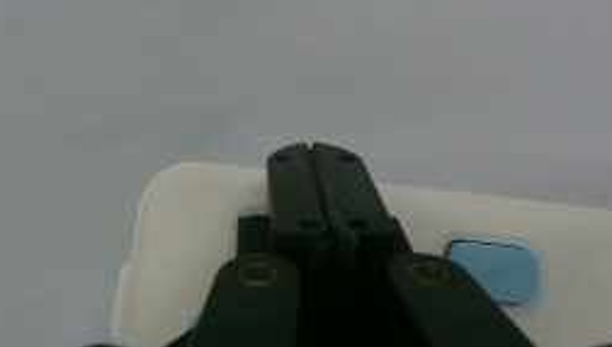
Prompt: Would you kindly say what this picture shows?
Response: It shows a closed black gripper over a pale, round-cornered object with a blue button, on a plain grey surface.

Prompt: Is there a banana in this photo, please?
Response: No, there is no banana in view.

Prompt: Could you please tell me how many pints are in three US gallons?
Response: There are 24 US pints in three US gallons.

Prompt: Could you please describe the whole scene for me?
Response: A black two-fingered gripper reaches up from the bottom of the view, with its fingers closed together. Beneath it is a white object with rounded corners and a light blue button on the right. The surface behind is plain and greyish.

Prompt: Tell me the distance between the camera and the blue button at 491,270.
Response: around 10.8 centimetres

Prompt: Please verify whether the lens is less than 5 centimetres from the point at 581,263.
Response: no

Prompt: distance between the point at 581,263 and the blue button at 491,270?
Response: around 1.9 centimetres

